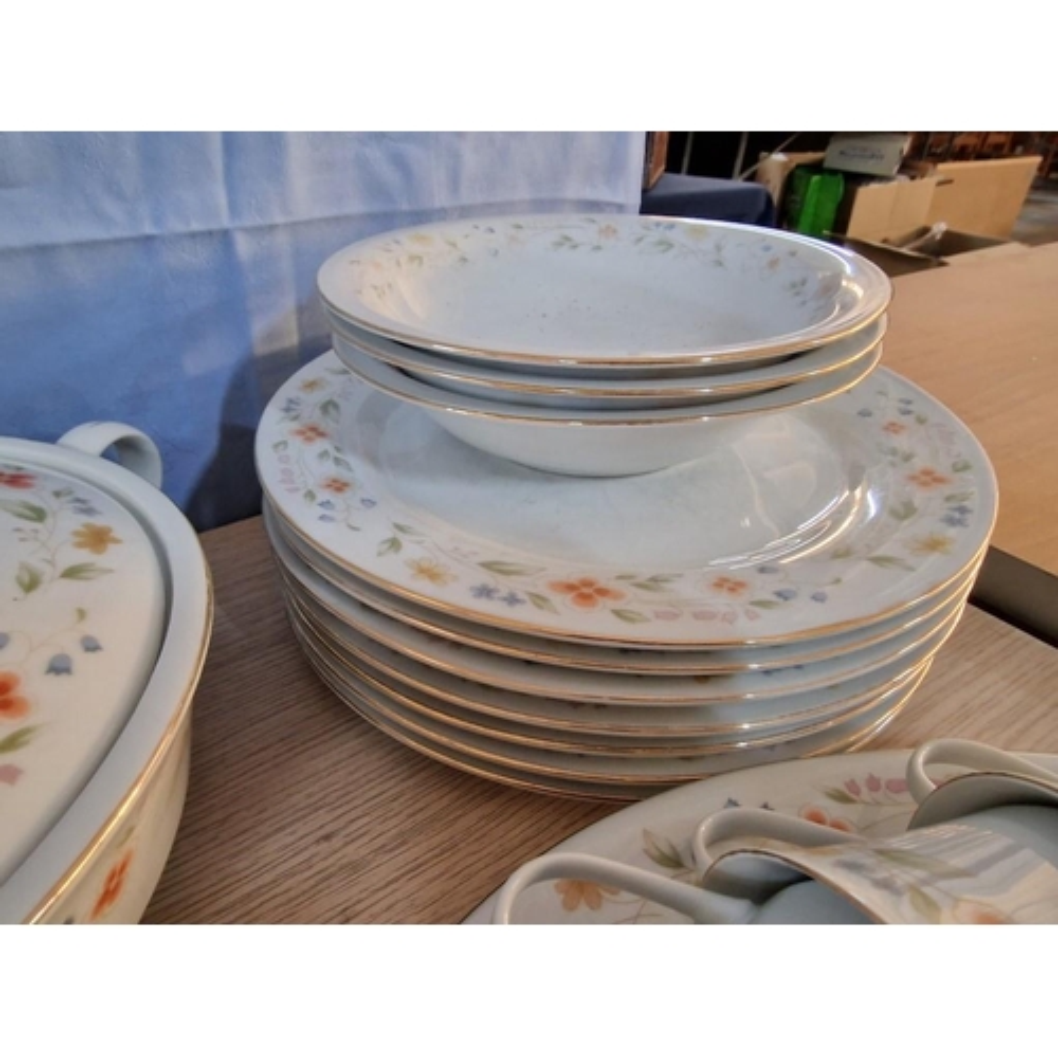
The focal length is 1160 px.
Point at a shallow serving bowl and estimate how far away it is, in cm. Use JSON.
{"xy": [602, 290], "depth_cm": 46.3}
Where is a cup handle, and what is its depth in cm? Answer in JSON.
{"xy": [625, 881], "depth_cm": 26.6}
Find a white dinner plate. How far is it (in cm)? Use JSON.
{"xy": [650, 532], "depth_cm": 36.0}
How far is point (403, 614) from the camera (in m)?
0.32
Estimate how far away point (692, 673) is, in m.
0.31
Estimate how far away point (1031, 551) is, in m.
0.43
